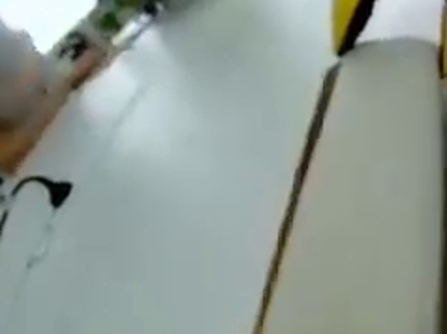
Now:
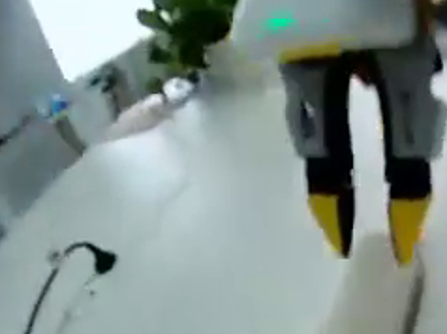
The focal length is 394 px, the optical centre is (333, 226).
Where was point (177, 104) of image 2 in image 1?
[135, 36]
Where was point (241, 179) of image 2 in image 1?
[199, 69]
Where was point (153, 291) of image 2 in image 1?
[107, 206]
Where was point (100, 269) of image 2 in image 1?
[55, 202]
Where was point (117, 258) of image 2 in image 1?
[72, 186]
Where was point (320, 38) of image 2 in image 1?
moved
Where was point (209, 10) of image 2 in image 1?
out of view
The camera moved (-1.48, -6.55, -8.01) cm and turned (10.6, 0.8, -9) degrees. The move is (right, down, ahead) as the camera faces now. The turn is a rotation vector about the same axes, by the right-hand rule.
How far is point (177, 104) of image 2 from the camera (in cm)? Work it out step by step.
Same point in image 1: (135, 36)
Lens distortion: too large to triangulate
Estimated depth: about 101.9 cm
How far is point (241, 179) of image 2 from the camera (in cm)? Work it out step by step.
Same point in image 1: (199, 69)
Lens distortion: too large to triangulate
Estimated depth: about 54.2 cm
